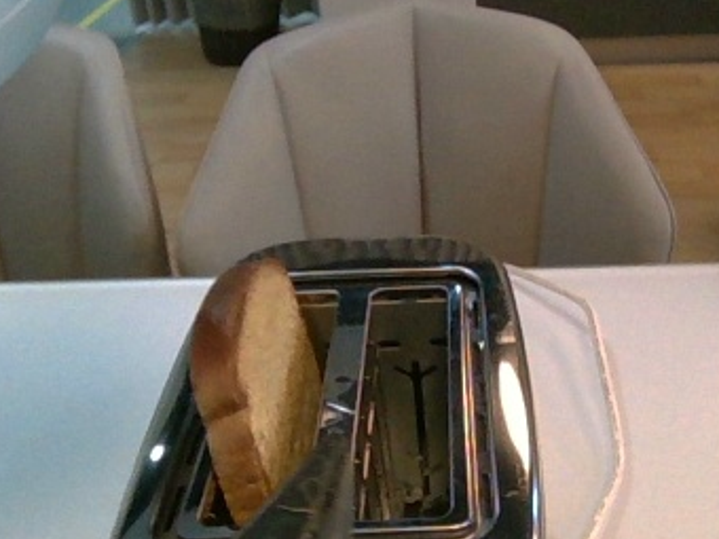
The estimated depth of the point at column 214, row 425 from the camera is 31.0 cm.
The vector from the point at column 354, row 364 to the point at column 593, row 163 has a length of 55.0 cm.
Looking at the point at column 593, row 163 and the point at column 280, row 316, the one further back is the point at column 593, row 163.
Comparing the point at column 646, row 434 and the point at column 396, row 153, the smaller distance from the camera belongs to the point at column 646, row 434.
The camera is separated from the point at column 472, row 518 by 28.1 cm.
